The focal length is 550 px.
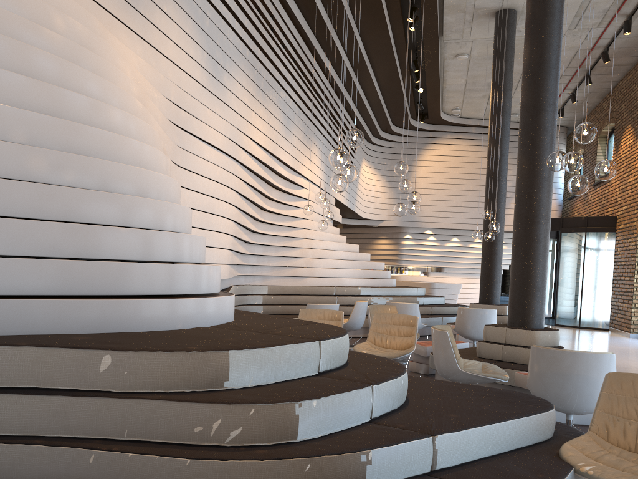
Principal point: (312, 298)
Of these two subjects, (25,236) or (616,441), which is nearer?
(25,236)

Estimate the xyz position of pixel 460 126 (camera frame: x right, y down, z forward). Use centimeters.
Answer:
(473, -549, 1755)

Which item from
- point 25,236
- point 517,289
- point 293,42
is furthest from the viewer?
point 293,42

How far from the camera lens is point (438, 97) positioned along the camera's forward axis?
14.8 meters

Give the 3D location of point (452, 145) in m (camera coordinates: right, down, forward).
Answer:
(4.53, -4.96, 17.79)

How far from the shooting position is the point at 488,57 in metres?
12.4

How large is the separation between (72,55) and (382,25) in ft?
27.2

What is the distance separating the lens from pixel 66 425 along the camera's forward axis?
85.1 inches

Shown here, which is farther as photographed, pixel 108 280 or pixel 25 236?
pixel 108 280

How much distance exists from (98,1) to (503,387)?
4.83 metres

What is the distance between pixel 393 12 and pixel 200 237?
8.45m

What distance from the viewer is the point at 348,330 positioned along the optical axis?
878cm

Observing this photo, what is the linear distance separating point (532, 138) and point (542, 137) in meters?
0.10

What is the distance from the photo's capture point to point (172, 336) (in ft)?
8.50

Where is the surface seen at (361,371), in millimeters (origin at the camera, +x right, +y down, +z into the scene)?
(253, 378, 2872)

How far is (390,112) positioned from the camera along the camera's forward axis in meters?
15.7

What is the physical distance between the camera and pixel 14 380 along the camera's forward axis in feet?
7.15

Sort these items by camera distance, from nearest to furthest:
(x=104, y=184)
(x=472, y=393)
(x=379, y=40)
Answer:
(x=104, y=184) → (x=472, y=393) → (x=379, y=40)

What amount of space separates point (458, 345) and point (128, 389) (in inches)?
217

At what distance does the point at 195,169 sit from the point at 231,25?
1.98m

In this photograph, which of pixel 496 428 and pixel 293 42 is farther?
pixel 293 42

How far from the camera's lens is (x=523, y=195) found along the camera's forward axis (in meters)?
5.81

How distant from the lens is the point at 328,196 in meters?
11.9
